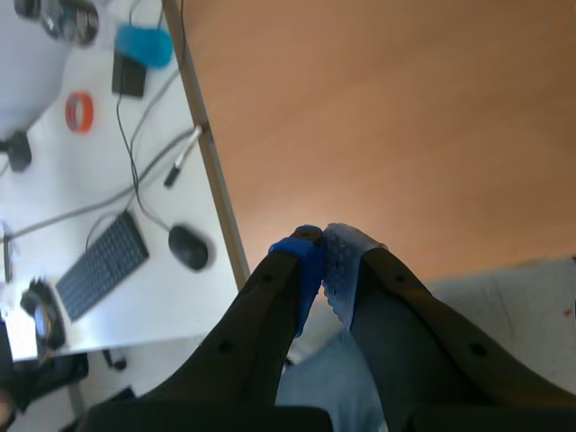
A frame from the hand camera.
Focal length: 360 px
farther-by the point at (427, 25) vs the point at (428, 326) = 32.7 cm.
more distant: the point at (53, 50) or the point at (191, 75) = The point at (53, 50).
closer one (the point at (73, 363), the point at (207, 314)) = The point at (207, 314).
range to the point at (523, 26) = 35.3 cm.
real distance the point at (73, 363) to the point at (427, 25) = 224.5 cm.
3D dist the point at (207, 314) to the point at (53, 50) = 73.0 cm.
